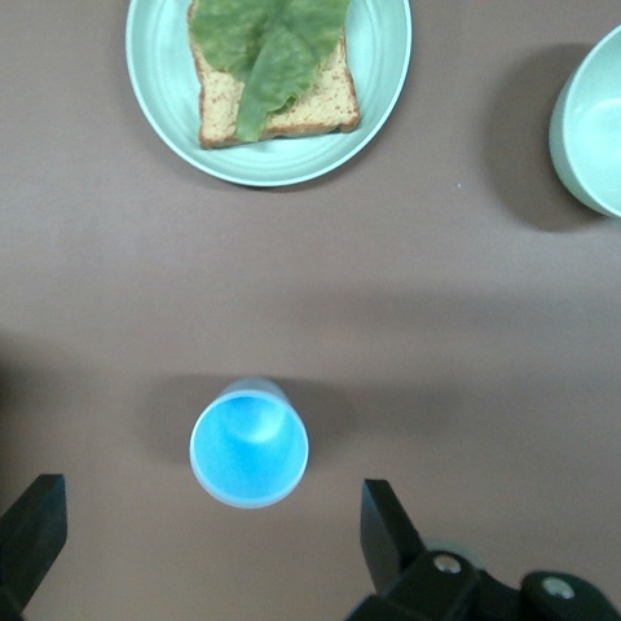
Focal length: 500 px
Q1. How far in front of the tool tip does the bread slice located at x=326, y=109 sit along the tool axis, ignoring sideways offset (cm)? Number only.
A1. 21

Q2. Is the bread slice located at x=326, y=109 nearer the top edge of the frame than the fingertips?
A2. yes

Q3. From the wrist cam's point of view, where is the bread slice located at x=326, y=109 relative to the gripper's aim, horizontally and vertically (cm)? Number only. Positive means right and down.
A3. [+7, -19]

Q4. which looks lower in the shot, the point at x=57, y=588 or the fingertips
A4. the point at x=57, y=588

